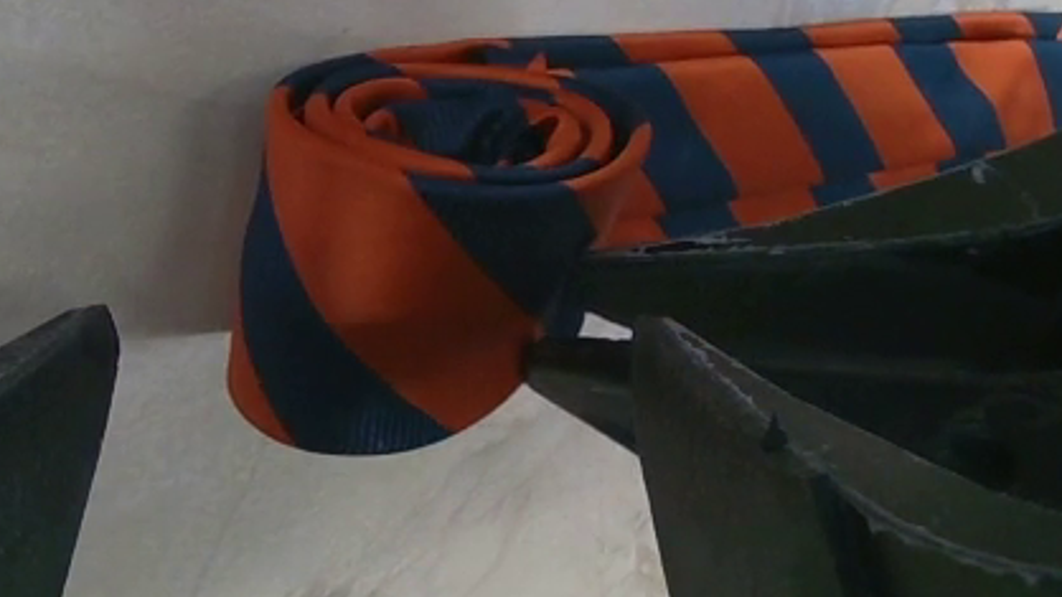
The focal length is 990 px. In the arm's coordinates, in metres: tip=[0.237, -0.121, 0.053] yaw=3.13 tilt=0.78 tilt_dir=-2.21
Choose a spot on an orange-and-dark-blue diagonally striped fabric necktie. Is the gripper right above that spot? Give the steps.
Orange-and-dark-blue diagonally striped fabric necktie: at (438, 179)
Going straight down, the gripper lands at: (352, 320)
Offset right in the image ≈ 0.011 m
Offset up in the image ≈ 0.023 m
Image right, in the arm's axes = (cos(yaw), sin(yaw)) = (cos(3.13), sin(3.13)) = (-1.000, 0.012)
Image up, in the arm's axes = (-sin(yaw), cos(yaw)) = (-0.012, -1.000)
Move = offset right × image right + offset up × image up = 0.011 × (-1.000, 0.012) + 0.023 × (-0.012, -1.000) = (-0.011, -0.023) m
Goal = tip + move = (0.237, -0.121) + (-0.011, -0.023) = (0.226, -0.144) m
Distance to move = √((-0.011)² + (-0.023)²) = 0.025 m
Lined up (within 0.02 m)? 0.025 ≥ 0.02, so no
